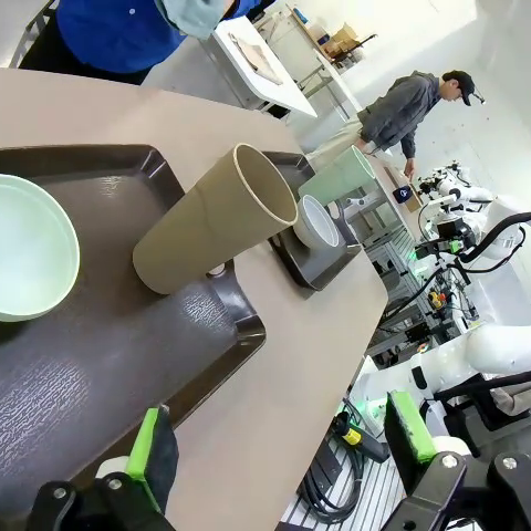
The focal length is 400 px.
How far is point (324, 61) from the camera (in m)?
3.538
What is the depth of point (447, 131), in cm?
488.6
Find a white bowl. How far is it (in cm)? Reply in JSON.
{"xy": [22, 238], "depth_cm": 27.5}
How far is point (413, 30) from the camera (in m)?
3.593
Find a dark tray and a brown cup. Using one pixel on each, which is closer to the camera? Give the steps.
Dark tray: at (63, 384), depth: about 26.0 cm
Brown cup: at (240, 204), depth: about 31.8 cm
Compare the depths: 26.0 < 31.8
Answer: dark tray
